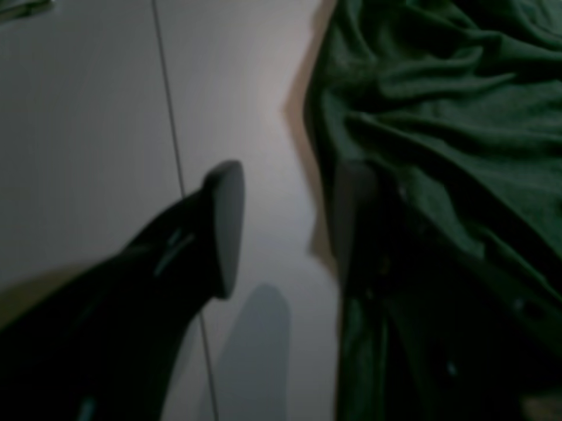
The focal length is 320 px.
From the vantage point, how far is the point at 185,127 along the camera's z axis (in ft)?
0.514

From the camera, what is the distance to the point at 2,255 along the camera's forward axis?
0.120 metres

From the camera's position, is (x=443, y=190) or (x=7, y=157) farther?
(x=443, y=190)

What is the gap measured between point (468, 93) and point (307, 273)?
6.46 inches

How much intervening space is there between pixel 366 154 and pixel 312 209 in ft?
0.148

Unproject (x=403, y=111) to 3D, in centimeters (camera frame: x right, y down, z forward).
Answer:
(7.2, -5.8, 18.4)

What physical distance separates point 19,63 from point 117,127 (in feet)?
0.160

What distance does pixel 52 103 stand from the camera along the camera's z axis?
0.143 m

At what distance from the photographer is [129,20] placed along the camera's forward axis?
0.167m

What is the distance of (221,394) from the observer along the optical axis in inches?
4.88

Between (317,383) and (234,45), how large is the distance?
17.8cm

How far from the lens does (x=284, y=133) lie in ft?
0.562

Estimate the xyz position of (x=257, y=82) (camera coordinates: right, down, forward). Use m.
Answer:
(-0.012, -0.070, 0.177)

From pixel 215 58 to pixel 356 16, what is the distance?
92 millimetres

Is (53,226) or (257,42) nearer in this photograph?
(53,226)

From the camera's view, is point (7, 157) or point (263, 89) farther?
point (263, 89)

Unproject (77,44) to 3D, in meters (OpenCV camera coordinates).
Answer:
(-0.095, -0.078, 0.155)

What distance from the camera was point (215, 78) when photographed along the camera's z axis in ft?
0.559

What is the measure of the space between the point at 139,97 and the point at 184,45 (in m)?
0.040

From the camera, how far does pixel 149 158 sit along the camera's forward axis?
147mm

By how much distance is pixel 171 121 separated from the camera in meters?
0.155
